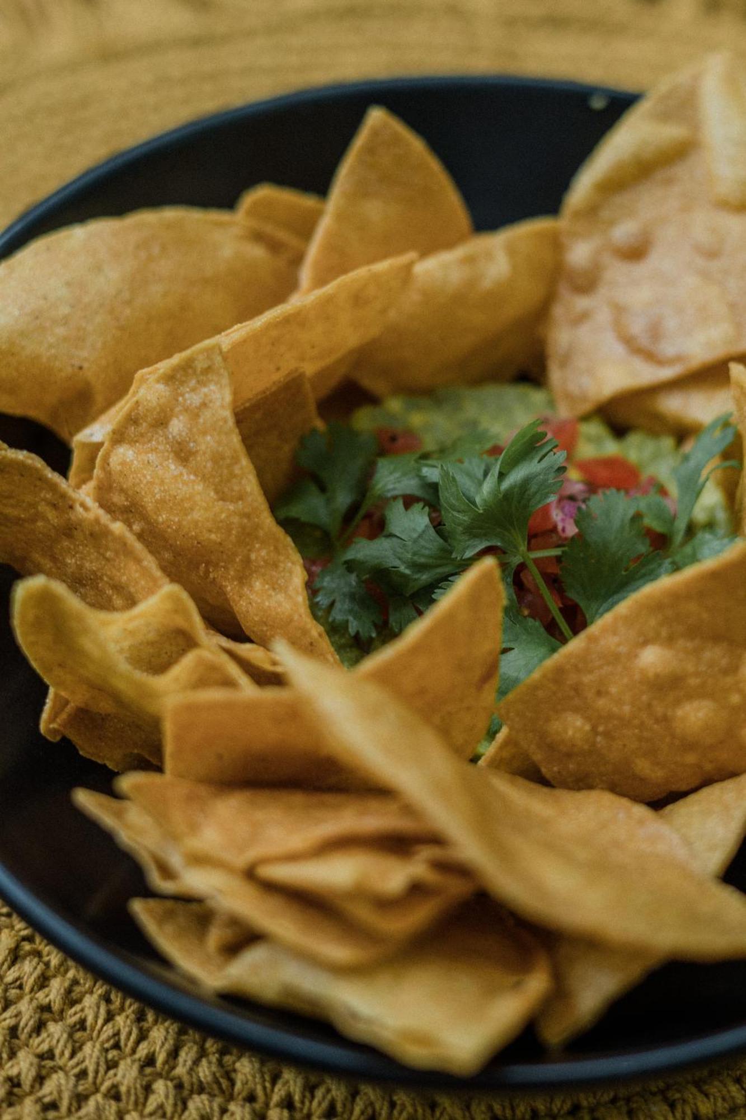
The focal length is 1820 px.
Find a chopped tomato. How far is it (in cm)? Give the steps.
Position in the image: (608, 471)
Edges: (572, 465), (641, 478)
Apparent size = sqrt((641 - 572)^2 + (478 - 465)^2) = 70 px
Real size: about 1.6 cm
Distance = focal length * real size / apparent size = 1820 * 1.6 / 70 = 41.6 cm
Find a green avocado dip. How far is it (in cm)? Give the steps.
Position in the image: (496, 504)
Edges: (285, 524), (725, 500)
Apparent size = sqrt((725 - 285)^2 + (524 - 500)^2) = 441 px
Real size: about 9.6 cm
Distance = focal length * real size / apparent size = 1820 * 9.6 / 441 = 39.6 cm
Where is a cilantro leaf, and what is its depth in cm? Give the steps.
Position in the image: (500, 493)
Edges: (450, 541), (554, 440)
Apparent size = sqrt((554 - 450)^2 + (541 - 440)^2) = 145 px
Real size: about 3.1 cm
Distance = focal length * real size / apparent size = 1820 * 3.1 / 145 = 38.9 cm
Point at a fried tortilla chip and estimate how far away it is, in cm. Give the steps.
Position in the image: (389, 995)
Edges: (147, 935), (540, 1002)
Apparent size = sqrt((540 - 147)^2 + (1002 - 935)^2) = 399 px
Real size: about 6.8 cm
Distance = focal length * real size / apparent size = 1820 * 6.8 / 399 = 31.0 cm
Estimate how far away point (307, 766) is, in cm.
33.7
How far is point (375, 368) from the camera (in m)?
0.442
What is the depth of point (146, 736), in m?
0.361
